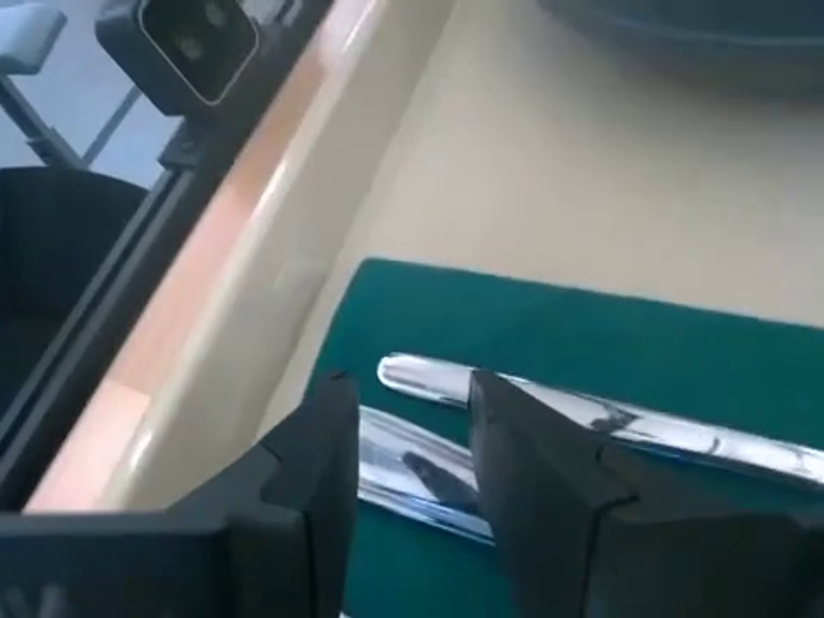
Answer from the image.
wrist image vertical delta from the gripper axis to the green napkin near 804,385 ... 0.4cm up
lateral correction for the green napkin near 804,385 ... right
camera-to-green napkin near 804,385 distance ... 10.8cm
